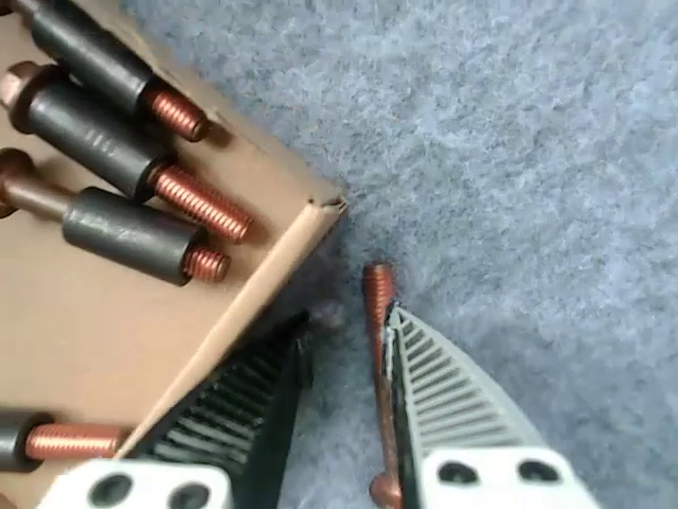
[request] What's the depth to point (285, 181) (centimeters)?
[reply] 13.7 cm.
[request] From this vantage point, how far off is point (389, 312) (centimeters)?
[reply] 12.9 cm.
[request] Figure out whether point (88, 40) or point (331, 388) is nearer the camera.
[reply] Point (88, 40).
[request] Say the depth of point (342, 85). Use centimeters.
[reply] 13.4 cm.
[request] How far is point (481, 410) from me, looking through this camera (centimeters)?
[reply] 8.9 cm.
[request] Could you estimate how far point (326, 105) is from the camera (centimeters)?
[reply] 13.5 cm.
